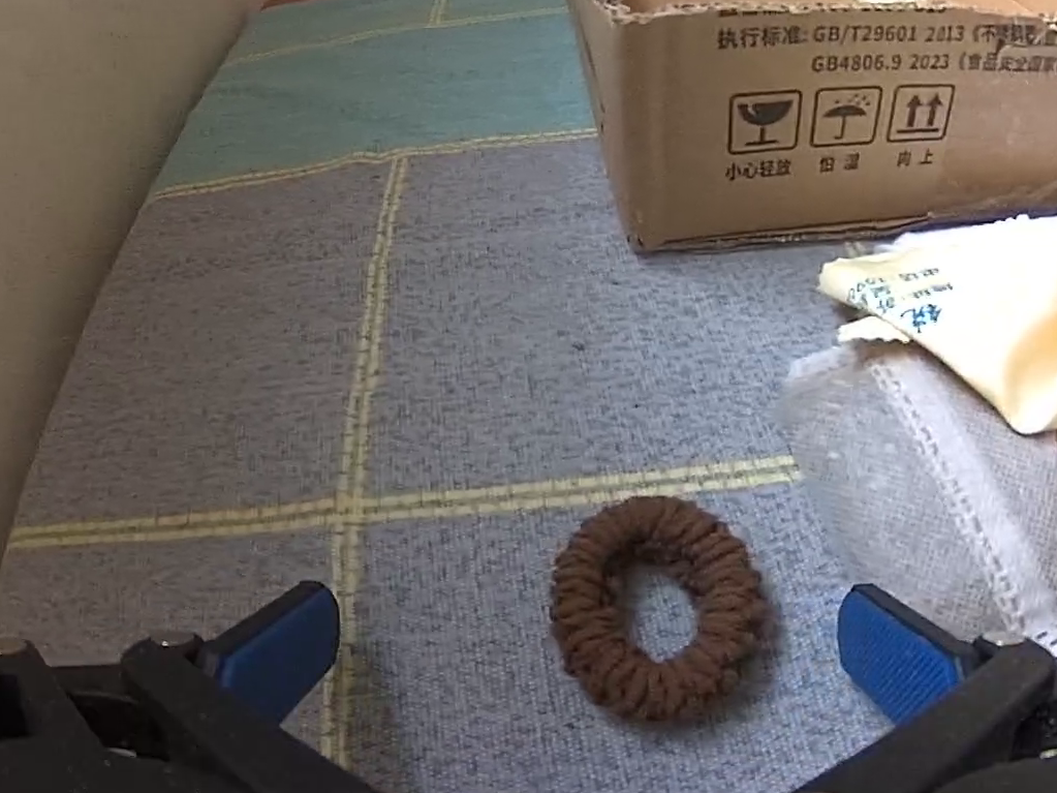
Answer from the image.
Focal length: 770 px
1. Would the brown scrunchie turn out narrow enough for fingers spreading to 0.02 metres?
no
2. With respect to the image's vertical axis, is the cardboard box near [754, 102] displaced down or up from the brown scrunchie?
up
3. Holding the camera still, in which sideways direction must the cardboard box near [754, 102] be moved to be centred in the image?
left
